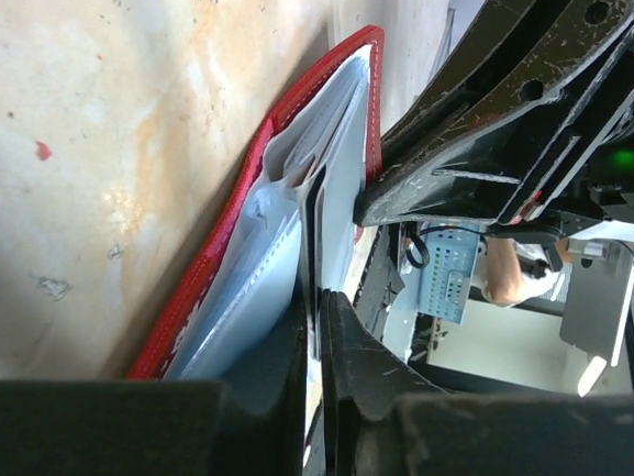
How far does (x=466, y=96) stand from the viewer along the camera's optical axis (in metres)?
0.187

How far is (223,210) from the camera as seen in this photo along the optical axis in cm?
10.1

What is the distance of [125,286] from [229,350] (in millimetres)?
28

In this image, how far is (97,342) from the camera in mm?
71

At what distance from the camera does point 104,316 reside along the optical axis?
72 mm

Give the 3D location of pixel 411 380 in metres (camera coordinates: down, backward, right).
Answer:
(0.026, -0.085, 0.017)

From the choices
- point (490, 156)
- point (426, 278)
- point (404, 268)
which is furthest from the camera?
point (426, 278)

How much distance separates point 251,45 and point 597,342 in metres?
1.095

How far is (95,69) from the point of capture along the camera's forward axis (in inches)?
2.44

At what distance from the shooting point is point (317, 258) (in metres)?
0.135

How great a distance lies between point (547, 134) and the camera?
0.627ft

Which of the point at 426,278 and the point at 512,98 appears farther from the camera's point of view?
the point at 426,278

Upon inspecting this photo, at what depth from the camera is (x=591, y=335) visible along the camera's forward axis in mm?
1002

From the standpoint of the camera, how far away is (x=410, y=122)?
187 millimetres

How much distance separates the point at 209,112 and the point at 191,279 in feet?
0.105

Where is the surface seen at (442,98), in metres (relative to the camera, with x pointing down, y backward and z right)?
(-0.055, -0.186, 0.049)

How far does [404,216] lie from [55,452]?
177 mm

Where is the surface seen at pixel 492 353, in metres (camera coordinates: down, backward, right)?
(1.358, -5.547, 2.068)

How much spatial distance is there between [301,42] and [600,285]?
1.063m

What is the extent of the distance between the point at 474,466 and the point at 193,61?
0.076m

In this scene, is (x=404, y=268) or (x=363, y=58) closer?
(x=363, y=58)

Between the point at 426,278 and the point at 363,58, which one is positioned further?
the point at 426,278

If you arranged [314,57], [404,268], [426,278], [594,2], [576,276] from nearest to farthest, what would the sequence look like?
[314,57] < [594,2] < [404,268] < [426,278] < [576,276]
